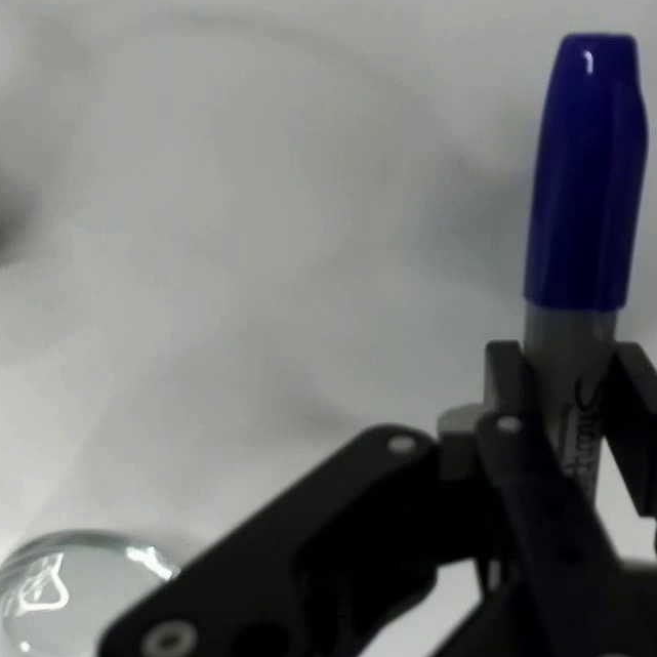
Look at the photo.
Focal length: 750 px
Based on the photo, the length of the blue cap seen at (594,119) is estimated at 5 cm.
The span of the blue cap seen at (594,119) from edge to edge is 2 cm.
Measured from the camera, the blue cap seen at (594,119) is 13 cm away.
